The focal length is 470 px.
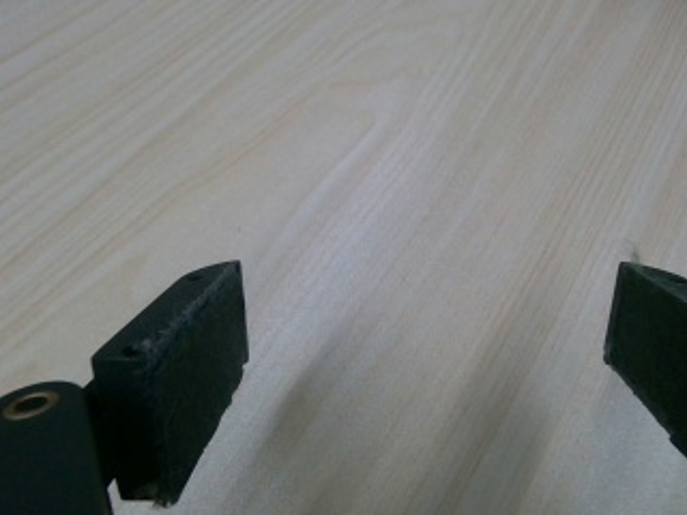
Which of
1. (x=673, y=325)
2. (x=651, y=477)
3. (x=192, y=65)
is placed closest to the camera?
(x=673, y=325)

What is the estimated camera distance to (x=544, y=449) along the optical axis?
0.361 feet

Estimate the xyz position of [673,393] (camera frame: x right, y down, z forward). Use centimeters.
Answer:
(5.6, 2.3, 7.4)

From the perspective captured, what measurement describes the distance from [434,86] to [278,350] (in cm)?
11.2

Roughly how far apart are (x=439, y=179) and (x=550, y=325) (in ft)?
0.190

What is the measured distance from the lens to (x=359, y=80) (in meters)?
0.175

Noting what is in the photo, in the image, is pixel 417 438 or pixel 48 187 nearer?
pixel 417 438

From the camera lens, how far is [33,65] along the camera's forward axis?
0.188 m

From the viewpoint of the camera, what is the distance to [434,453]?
0.366 ft

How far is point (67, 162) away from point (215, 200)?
0.055 meters

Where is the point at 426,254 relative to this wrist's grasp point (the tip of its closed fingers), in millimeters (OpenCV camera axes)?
(4, -7, 27)

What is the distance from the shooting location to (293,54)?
0.602ft

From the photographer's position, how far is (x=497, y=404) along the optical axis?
11.6cm

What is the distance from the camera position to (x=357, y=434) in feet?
0.378

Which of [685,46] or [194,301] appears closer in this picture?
[194,301]

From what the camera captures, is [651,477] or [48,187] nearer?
[651,477]

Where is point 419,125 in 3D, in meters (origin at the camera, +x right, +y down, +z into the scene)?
(0.027, -0.047, 0.162)

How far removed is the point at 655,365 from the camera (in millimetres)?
78

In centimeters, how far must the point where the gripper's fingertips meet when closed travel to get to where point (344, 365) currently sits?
3.3

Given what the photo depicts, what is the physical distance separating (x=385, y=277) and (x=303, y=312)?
0.083 feet

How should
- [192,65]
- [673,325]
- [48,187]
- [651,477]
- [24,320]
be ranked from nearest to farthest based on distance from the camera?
[673,325]
[651,477]
[24,320]
[48,187]
[192,65]

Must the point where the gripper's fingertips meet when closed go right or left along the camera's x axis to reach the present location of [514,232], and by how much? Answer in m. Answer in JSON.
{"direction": "right", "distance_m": 0.032}

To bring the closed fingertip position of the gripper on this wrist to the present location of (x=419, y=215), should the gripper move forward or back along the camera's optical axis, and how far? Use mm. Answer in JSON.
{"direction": "forward", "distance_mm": 33}

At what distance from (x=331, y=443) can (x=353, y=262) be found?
0.165ft

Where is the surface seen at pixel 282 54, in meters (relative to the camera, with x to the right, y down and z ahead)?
(-0.024, -0.079, 0.184)

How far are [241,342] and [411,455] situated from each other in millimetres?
51

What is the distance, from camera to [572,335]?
12.3 centimetres
